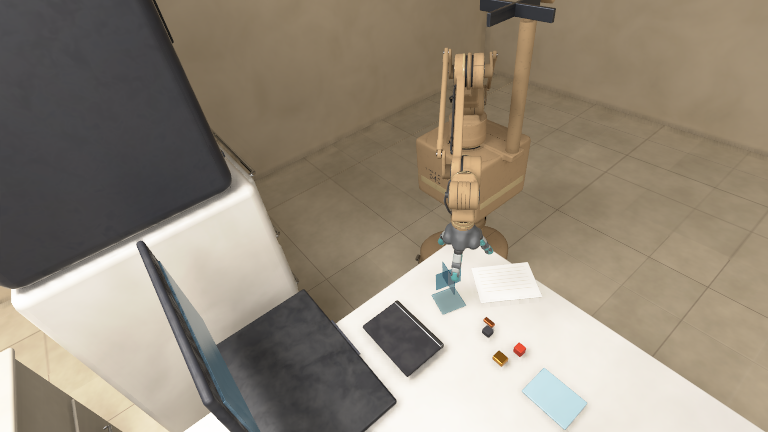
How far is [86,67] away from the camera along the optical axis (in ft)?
2.94

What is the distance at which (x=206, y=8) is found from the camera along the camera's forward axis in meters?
2.51

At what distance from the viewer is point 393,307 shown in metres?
1.27

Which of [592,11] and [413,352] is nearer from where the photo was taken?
[413,352]

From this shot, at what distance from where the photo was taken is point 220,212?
127.5 centimetres

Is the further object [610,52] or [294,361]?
[610,52]

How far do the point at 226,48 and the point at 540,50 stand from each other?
9.474ft

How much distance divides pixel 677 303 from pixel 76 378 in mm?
3222

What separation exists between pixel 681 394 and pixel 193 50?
3.00 metres

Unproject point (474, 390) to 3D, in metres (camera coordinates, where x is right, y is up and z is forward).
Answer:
(0.248, -0.479, 1.072)

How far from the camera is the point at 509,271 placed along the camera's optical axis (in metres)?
1.35

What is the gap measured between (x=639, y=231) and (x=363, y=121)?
96.16 inches

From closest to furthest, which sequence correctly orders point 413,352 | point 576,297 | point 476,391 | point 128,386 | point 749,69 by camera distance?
1. point 476,391
2. point 413,352
3. point 128,386
4. point 576,297
5. point 749,69

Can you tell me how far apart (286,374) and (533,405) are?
2.264 feet

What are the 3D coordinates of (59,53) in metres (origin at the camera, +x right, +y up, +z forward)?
(-0.712, 0.357, 0.857)

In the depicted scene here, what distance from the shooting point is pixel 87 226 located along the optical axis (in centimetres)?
105.7

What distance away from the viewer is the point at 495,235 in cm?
219.3

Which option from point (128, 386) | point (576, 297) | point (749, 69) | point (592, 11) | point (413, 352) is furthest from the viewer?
point (592, 11)

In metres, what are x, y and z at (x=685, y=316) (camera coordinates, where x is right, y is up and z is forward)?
(1.532, -0.511, 1.985)

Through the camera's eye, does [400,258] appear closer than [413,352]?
No

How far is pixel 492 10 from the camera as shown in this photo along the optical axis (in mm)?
978

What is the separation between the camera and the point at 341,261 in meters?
2.53

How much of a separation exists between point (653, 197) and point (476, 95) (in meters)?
2.06
